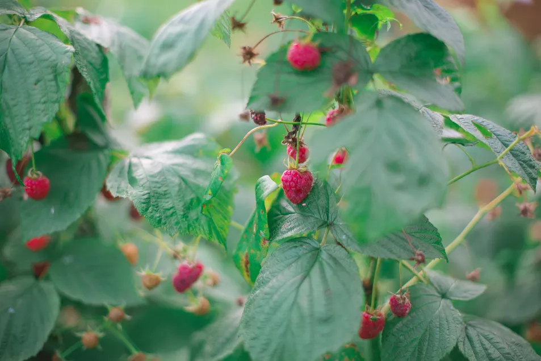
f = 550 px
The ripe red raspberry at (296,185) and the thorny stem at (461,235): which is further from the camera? I'd go with the thorny stem.
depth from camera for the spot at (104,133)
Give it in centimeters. The spot at (104,133) sits about 41.4cm away.
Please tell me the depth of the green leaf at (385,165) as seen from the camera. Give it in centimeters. It's about 23.3cm away.
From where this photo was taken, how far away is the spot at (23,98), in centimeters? I'd estimate 30.3cm.
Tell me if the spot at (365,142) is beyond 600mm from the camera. No
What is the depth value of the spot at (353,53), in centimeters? That's 26.0cm.
